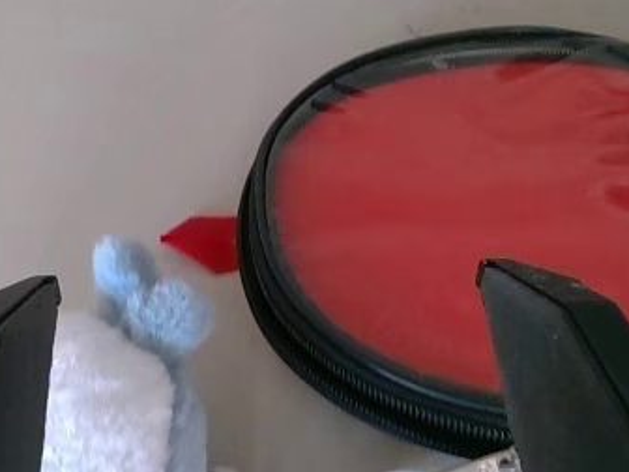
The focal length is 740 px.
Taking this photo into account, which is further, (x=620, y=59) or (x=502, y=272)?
(x=620, y=59)

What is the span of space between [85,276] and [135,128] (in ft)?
0.26

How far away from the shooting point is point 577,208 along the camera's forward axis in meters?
0.27

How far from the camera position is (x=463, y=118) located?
29.3 centimetres

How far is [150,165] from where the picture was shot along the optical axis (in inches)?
11.85

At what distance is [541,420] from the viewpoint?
10.3 centimetres

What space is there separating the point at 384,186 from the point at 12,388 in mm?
194

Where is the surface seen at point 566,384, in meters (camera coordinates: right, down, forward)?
(0.031, 0.019, 0.097)

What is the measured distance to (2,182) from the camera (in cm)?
30.2

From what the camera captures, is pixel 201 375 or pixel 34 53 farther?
pixel 34 53

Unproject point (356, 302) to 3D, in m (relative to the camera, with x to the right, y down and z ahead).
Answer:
(0.013, 0.022, 0.242)

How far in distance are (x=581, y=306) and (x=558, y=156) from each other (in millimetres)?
191

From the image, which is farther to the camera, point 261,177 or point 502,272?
point 261,177

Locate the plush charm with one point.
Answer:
(118, 433)

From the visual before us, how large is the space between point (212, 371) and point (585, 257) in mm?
127

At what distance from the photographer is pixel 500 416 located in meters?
0.21

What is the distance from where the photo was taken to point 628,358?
0.09 metres

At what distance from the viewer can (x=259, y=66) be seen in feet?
1.10
